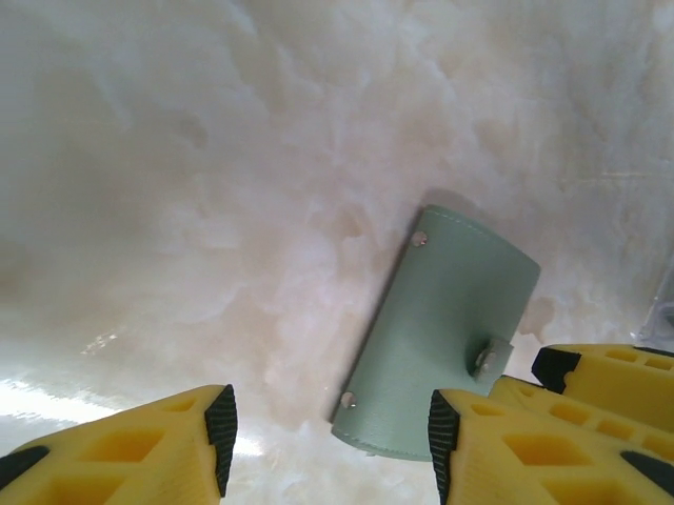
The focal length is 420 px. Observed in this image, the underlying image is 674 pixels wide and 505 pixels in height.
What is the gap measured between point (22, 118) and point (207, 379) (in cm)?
9.5

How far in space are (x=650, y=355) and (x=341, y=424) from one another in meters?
0.13

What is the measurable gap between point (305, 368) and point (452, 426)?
0.305 feet

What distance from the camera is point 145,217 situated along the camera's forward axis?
0.12m

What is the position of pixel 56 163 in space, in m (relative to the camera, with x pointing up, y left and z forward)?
(0.025, 0.073, 0.110)

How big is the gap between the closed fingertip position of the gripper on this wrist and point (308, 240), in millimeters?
74

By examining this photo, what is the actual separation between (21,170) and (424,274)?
13.9 centimetres

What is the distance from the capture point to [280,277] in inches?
5.97

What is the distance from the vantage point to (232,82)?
0.425 feet

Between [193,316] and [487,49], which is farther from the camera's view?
[487,49]

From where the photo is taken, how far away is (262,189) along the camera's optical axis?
0.14 m

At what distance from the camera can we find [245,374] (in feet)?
0.50

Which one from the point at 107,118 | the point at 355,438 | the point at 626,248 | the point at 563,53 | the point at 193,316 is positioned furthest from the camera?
the point at 626,248

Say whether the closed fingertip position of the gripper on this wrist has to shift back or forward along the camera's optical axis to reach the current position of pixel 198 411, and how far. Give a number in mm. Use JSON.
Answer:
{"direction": "back", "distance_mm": 18}

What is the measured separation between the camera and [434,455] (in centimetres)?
9.1

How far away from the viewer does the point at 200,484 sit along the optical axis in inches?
2.82

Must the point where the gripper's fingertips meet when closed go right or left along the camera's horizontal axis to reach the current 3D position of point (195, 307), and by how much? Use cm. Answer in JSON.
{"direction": "left", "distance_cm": 4.5}

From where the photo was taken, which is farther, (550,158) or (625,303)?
(625,303)

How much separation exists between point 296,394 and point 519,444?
107 mm

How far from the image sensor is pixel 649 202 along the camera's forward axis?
29.5 centimetres

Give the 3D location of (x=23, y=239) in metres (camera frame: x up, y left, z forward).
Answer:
(0.004, 0.082, 0.109)

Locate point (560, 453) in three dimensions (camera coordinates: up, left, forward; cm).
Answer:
(-3.3, -3.9, 6.8)

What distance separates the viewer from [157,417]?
2.92 inches

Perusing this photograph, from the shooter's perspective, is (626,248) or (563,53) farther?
(626,248)

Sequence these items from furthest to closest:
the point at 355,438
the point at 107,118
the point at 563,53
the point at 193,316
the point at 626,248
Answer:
the point at 626,248 > the point at 563,53 > the point at 355,438 > the point at 193,316 > the point at 107,118

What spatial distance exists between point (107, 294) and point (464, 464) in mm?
106

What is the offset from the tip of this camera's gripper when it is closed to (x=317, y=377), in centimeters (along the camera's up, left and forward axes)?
(-1.5, 0.6, 7.5)
